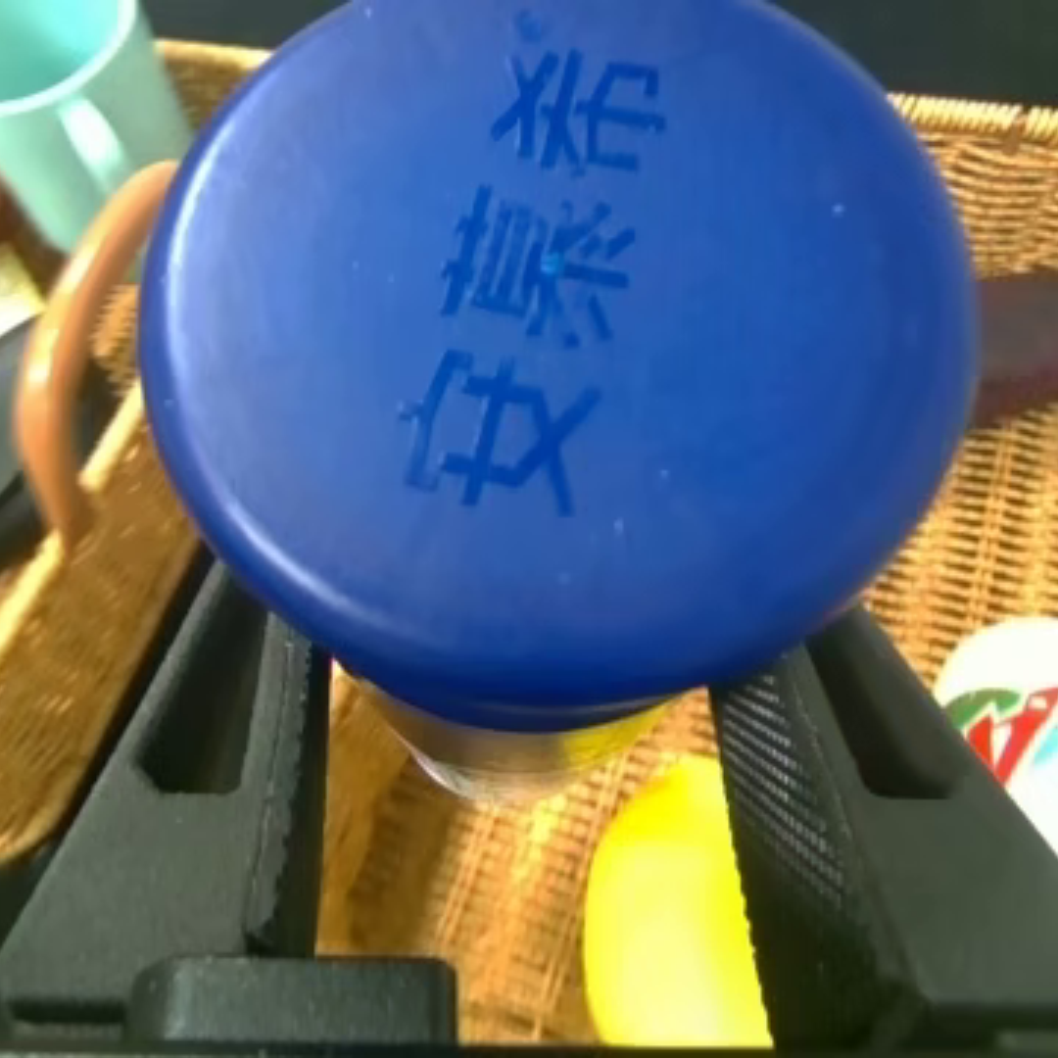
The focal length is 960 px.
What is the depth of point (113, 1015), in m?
0.066
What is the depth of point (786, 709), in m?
0.085
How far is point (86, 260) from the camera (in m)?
0.232
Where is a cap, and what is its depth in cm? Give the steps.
Location: (559, 295)
Edges: (142, 364), (974, 364)
Size in pixels = 974 - 142 = 832 px
Actual size: about 5.5 cm
Depth = focal length * actual size / size in pixels = 960 * 5.5 / 832 = 6.3 cm
